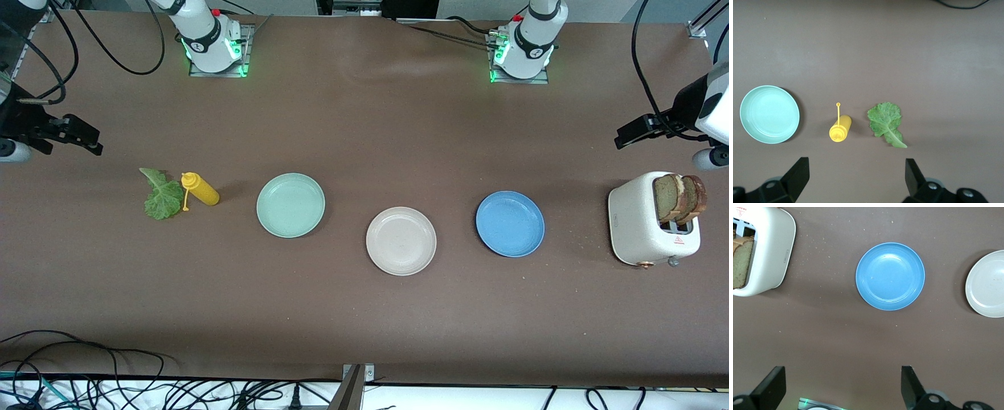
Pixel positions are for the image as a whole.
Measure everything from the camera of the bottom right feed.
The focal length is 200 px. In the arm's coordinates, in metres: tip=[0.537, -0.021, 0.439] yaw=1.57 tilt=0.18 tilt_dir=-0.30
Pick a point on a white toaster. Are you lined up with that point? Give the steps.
White toaster: at (774, 233)
Spot straight below the gripper: (860, 279)
Gap right in the picture ~ -0.189 m
Gap up in the picture ~ 0.129 m
Picture right, in the arm's axes = (cos(yaw), sin(yaw)) = (cos(1.57), sin(1.57)) = (0.001, 1.000)
Picture up, in the arm's axes = (-sin(yaw), cos(yaw)) = (-1.000, 0.001)
Move = gap right * picture right + gap up * picture up = -0.189 * (0.001, 1.000) + 0.129 * (-1.000, 0.001) = (-0.129, -0.189) m
Goal = tip + move = (0.537, -0.021) + (-0.129, -0.189) = (0.408, -0.210) m
Distance to move = sqrt((-0.129)**2 + (-0.189)**2) = 0.229 m
Lined up (within 0.02 m)? 0.229 >= 0.02, so no
